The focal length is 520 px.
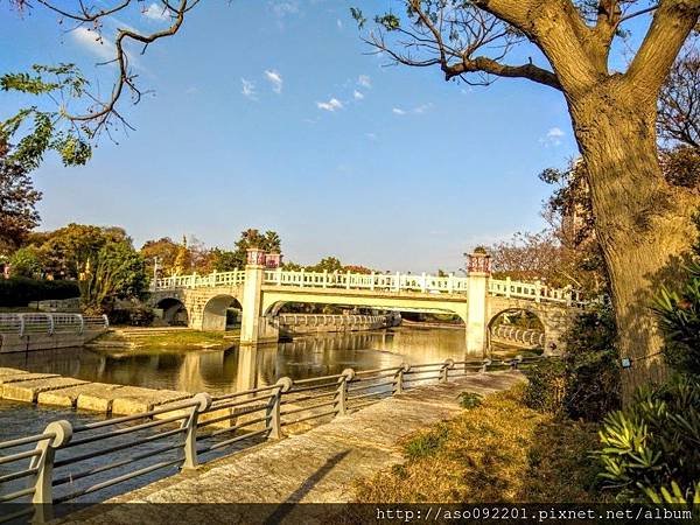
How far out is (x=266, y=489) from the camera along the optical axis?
17.7 ft

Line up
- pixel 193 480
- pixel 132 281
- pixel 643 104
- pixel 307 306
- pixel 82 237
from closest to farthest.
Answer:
pixel 643 104, pixel 193 480, pixel 132 281, pixel 82 237, pixel 307 306

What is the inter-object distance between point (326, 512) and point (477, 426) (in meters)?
4.41

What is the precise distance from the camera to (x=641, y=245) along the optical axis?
3938 mm

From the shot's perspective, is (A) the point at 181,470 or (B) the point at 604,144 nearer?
(B) the point at 604,144

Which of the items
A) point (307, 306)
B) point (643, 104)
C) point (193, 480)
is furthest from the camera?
point (307, 306)

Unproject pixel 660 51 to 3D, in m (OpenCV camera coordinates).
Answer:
(2.52, -1.70, 4.21)

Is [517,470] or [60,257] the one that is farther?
[60,257]

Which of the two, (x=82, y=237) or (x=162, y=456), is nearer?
(x=162, y=456)

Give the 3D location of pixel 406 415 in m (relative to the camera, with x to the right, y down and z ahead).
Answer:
(1.03, 2.79, 9.47)

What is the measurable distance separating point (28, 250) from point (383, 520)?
4965cm

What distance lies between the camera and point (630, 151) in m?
4.08

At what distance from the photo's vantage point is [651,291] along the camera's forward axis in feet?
12.6

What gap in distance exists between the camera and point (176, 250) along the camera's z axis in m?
69.4

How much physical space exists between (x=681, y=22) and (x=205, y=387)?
60.5 feet

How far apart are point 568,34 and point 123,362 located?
23.7 metres

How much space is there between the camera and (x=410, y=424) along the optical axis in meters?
8.84

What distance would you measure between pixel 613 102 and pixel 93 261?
114 ft

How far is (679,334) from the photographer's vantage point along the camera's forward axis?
8.46 feet

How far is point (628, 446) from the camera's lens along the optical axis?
229 cm

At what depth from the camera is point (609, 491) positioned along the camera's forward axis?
462 cm

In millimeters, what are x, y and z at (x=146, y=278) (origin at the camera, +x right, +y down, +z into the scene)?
(-14551, 1126, 37156)

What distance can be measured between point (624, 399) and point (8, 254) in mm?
50375
